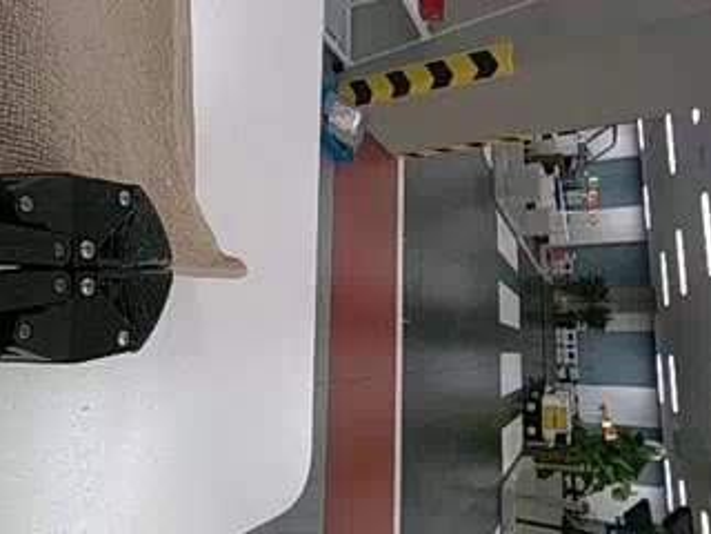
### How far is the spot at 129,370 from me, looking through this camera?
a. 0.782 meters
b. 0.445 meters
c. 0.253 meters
c

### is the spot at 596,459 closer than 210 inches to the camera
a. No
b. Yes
a

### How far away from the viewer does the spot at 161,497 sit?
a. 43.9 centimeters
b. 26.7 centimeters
b

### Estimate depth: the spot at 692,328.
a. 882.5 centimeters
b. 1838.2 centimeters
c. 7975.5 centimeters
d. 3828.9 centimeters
a

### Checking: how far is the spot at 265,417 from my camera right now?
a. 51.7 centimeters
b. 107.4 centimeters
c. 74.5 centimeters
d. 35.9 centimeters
d

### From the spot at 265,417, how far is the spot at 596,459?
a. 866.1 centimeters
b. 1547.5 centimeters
a

